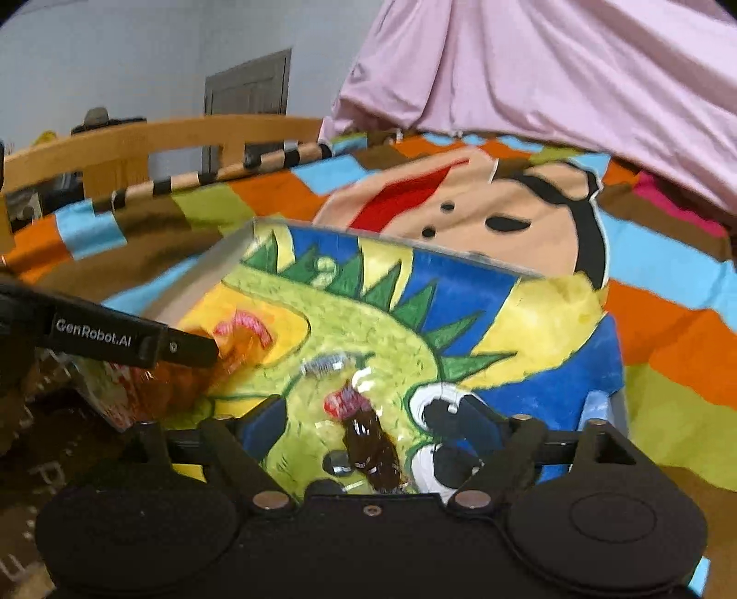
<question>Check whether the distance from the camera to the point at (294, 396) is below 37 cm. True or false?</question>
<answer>true</answer>
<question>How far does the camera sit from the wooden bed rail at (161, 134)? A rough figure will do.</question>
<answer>Looks like 42 cm.</answer>
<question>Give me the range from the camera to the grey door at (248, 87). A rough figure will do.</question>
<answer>It's 135 cm away.</answer>
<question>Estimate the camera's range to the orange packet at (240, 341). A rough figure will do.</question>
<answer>It's 23 cm away.</answer>
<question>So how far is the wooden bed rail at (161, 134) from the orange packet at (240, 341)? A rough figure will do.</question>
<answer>44 cm</answer>
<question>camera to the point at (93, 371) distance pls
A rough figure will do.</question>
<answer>About 16 cm from the camera.</answer>
